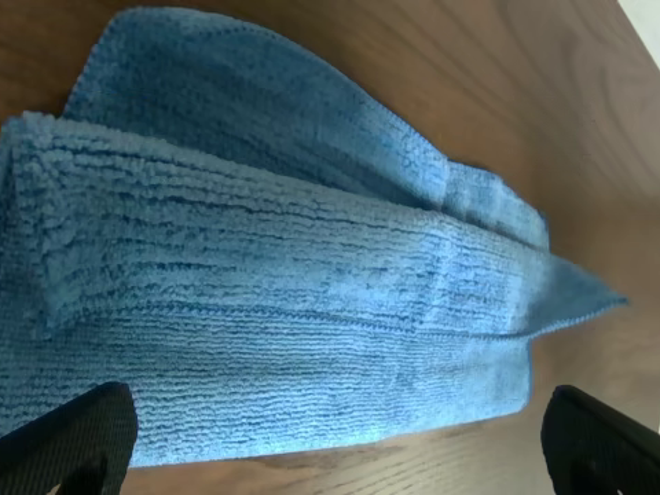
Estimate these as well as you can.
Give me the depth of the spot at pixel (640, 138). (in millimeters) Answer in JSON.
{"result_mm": 458}

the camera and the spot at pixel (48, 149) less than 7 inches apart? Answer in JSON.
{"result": true}

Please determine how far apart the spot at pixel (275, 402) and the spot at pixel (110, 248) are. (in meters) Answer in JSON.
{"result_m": 0.075}

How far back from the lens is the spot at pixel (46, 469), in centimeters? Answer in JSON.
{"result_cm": 7.0}

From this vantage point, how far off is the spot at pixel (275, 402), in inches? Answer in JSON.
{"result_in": 5.9}

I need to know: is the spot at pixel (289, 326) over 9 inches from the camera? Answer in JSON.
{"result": false}

